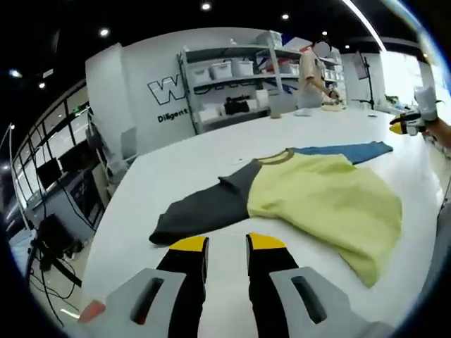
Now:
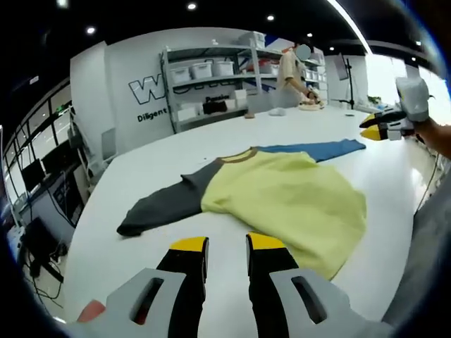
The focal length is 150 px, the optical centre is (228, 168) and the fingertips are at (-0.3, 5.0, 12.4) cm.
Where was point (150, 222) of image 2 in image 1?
[190, 229]
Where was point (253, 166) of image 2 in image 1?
[293, 168]
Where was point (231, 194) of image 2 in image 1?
[278, 198]
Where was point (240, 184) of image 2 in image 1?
[286, 188]
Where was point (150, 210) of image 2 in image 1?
[187, 215]
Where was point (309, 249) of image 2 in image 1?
[362, 252]
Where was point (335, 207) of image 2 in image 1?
[379, 210]
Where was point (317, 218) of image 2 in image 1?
[364, 222]
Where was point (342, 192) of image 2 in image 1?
[384, 195]
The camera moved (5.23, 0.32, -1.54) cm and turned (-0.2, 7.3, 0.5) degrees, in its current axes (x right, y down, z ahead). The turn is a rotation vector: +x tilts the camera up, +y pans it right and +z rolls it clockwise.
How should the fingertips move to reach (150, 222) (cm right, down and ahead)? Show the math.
Same point in image 1: (190, 229)
Lens distortion: too large to triangulate
Estimated depth ≈ 24.2 cm
Right of the camera ≈ -14.7 cm
Down from the camera ≈ 10.2 cm
Offset = (right, down, depth) − fingertips = (-14.7, 10.2, 24.2) − (-0.3, 5.0, 12.4) = (-14.4, 5.2, 11.8) cm
Between the fingers? no
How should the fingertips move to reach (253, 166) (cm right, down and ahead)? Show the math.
Same point in image 1: (293, 168)
Lens distortion: too large to triangulate
Estimated depth ≈ 36.8 cm
Right of the camera = (x − centre x) × depth / focal length = (253 − 228) × 36.8 / 150 = 6.1 cm
Down from the camera = (y − centre y) × depth / focal length = (166 − 168) × 36.8 / 150 = -0.5 cm
Offset = (right, down, depth) − fingertips = (6.1, -0.5, 36.8) − (-0.3, 5.0, 12.4) = (6.4, -5.5, 24.4) cm
Between the fingers? no
